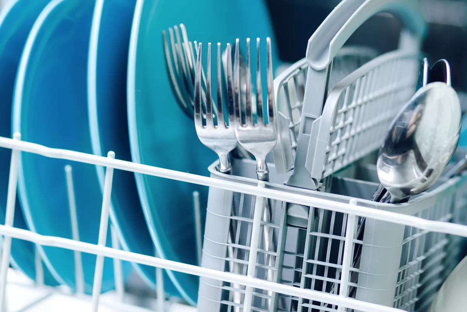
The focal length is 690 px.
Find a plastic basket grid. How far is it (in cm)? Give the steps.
Location: (362, 111)
Opposite edges: (311, 175), (408, 54)
Apparent size = √((408 - 311)² + (175 - 54)²) = 155 px
Physical size ≈ 11.4 cm
Distance = focal length · physical size / apparent size = 690 · 11.4 / 155 = 50.7 cm
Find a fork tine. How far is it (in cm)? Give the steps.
Location: (259, 85)
Opposite edges: (257, 38), (261, 123)
Apparent size = √((261 - 257)² + (123 - 38)²) = 85 px
Physical size ≈ 5.0 cm
Distance = focal length · physical size / apparent size = 690 · 5.0 / 85 = 40.6 cm
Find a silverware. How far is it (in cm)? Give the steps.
Location: (258, 131)
Opposite edges: (248, 39), (267, 305)
Apparent size = √((267 - 248)² + (305 - 39)²) = 267 px
Physical size ≈ 15.8 cm
Distance = focal length · physical size / apparent size = 690 · 15.8 / 267 = 40.8 cm
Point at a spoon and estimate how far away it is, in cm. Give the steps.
Location: (416, 145)
Opposite edges: (349, 295), (448, 65)
Apparent size = √((448 - 349)² + (295 - 65)²) = 250 px
Physical size ≈ 14.2 cm
Distance = focal length · physical size / apparent size = 690 · 14.2 / 250 = 39.2 cm
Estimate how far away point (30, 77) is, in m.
0.490
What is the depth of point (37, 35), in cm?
49.0
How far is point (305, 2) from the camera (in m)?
0.669
